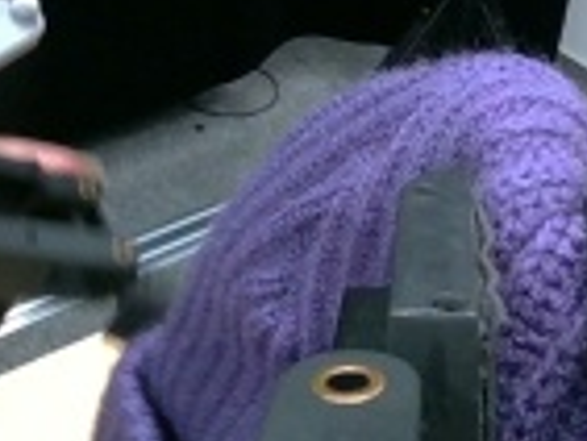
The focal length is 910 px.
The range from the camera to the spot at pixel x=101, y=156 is 1.752 meters.
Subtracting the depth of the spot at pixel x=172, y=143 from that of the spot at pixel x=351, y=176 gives -1.634 meters.
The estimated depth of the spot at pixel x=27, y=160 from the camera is 0.245 meters.
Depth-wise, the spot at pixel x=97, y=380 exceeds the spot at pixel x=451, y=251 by 0.483 meters.
